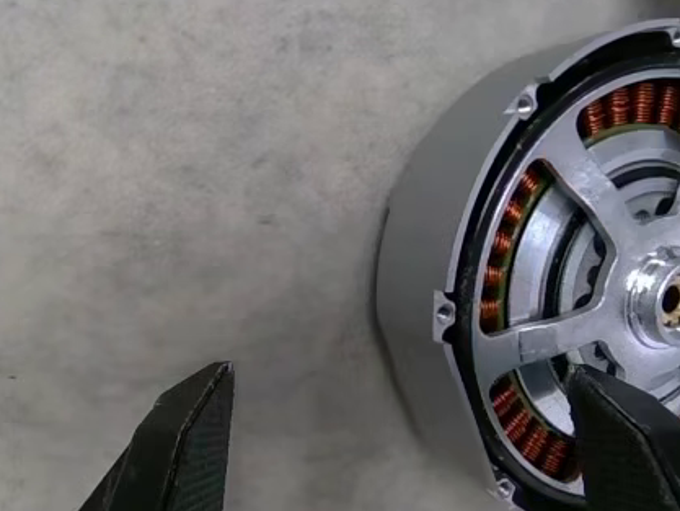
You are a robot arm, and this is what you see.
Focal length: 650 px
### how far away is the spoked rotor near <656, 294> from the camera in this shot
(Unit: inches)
Approximately 4.4 inches.

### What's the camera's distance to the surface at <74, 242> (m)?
Estimated at 0.100 meters.

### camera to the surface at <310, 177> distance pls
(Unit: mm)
That's 116 millimeters.

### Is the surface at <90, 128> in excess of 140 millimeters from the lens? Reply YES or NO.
NO

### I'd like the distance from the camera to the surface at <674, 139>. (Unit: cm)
The surface at <674, 139> sits about 11.9 centimeters away.

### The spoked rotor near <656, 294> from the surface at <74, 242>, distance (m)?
About 0.097 meters apart.

